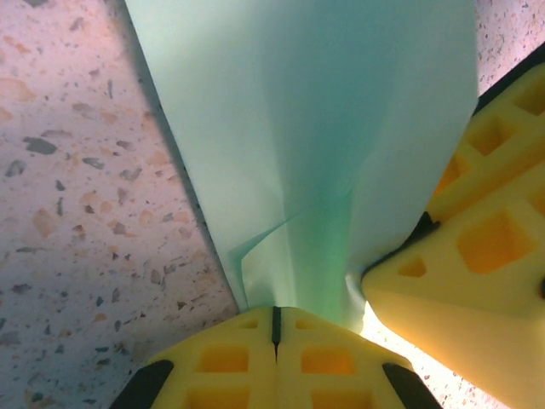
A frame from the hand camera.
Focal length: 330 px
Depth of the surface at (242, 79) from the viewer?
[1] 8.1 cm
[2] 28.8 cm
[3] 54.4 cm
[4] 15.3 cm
[1]
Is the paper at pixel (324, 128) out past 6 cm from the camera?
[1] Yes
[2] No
[1]
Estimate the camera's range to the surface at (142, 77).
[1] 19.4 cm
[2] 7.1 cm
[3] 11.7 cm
[2]
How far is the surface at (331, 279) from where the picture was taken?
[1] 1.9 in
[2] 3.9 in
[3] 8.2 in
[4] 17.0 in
[2]
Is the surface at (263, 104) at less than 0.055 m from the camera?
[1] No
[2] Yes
[1]
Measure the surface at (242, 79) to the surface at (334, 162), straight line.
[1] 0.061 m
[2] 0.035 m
[2]
